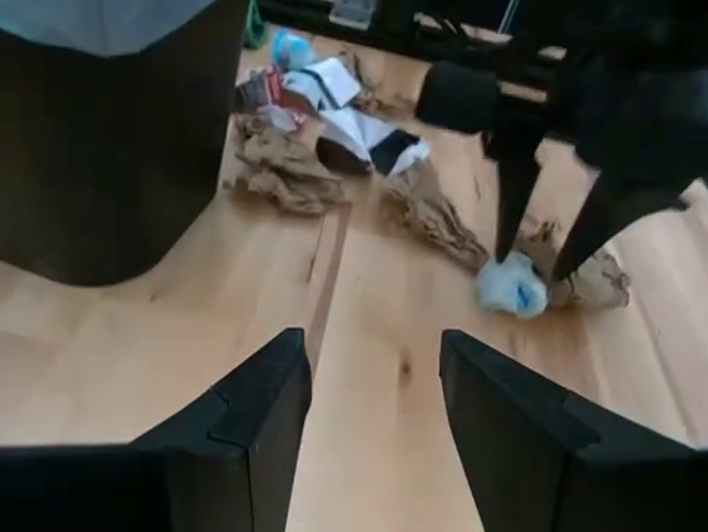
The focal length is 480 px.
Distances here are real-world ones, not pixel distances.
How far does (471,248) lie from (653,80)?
6.66 inches

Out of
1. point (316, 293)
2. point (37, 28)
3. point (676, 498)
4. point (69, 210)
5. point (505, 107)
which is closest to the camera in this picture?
point (676, 498)

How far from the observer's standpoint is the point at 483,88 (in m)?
0.245

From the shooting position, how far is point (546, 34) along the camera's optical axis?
0.610 m

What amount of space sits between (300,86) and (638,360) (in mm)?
355

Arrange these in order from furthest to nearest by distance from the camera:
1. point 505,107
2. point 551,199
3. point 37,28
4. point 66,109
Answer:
1. point 551,199
2. point 505,107
3. point 66,109
4. point 37,28

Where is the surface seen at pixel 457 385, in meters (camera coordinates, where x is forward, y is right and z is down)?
(0.093, 0.020, 0.023)

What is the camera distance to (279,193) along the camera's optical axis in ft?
1.140

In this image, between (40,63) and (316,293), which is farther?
(316,293)

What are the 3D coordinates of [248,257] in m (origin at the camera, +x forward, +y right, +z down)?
(0.316, -0.070, -0.005)

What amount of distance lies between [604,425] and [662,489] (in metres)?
0.019

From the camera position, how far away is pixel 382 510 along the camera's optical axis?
22.1 centimetres

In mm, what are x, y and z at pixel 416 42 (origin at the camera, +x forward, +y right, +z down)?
(610, 78, -281)

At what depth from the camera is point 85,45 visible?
6.19 inches

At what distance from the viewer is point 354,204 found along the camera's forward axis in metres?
0.379

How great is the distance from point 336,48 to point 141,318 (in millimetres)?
454

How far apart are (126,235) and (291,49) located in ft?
1.086

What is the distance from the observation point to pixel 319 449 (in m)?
0.235

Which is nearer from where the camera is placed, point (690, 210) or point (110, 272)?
point (110, 272)

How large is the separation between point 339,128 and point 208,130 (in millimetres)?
145

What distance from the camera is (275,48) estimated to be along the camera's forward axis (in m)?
0.511

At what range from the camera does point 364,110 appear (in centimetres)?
48.4

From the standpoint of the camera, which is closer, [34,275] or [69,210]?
[69,210]
